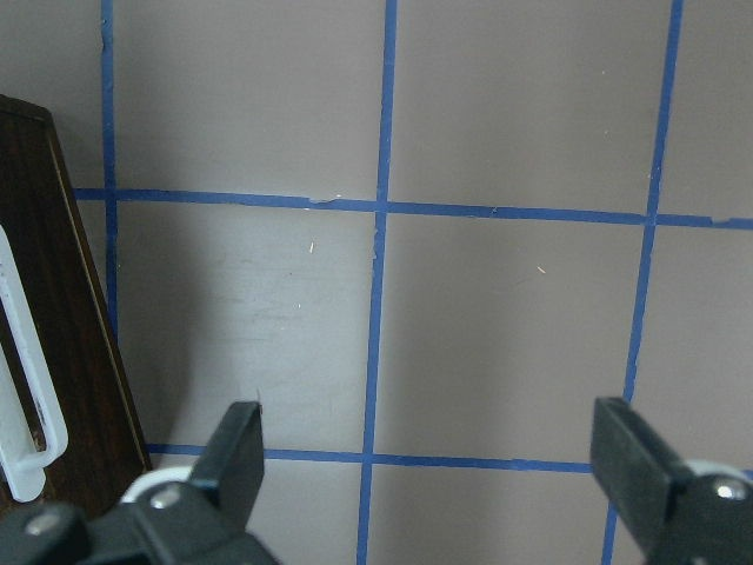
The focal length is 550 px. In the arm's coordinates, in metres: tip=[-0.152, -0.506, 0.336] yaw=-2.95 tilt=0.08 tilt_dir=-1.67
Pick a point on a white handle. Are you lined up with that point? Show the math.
White handle: pixel (25, 464)
Spot straight below the gripper: (399, 276)
Error right in the image ≈ -0.238 m
Error up in the image ≈ -0.096 m
Image right, in the arm's axes = (cos(yaw), sin(yaw)) = (cos(-2.95), sin(-2.95)) = (-0.982, -0.190)
Image up, in the arm's axes = (-sin(yaw), cos(yaw)) = (0.190, -0.982)
Move = error right × image right + error up × image up = -0.238 × (-0.982, -0.190) + (-0.096) × (0.190, -0.982) = (0.215, 0.139) m
Target = tip + move = (-0.152, -0.506) + (0.215, 0.139) = (0.063, -0.367) m
Length of the move = √(0.215² + 0.139²) = 0.256 m
Lined up (within 0.02 m)? 0.256 ≥ 0.02, so no
